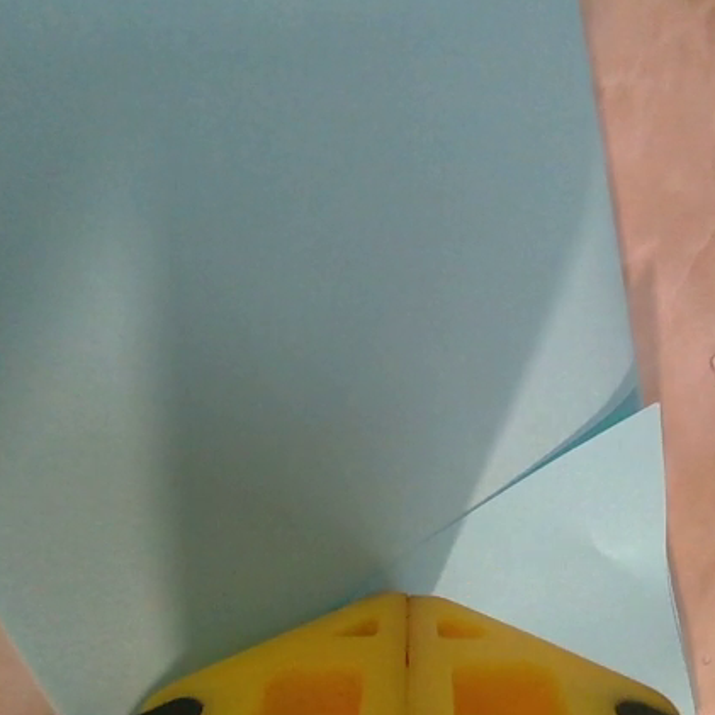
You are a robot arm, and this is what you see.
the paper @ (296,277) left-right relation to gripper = left
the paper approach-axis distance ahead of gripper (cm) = 0.7
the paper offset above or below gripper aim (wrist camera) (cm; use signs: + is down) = -4.9
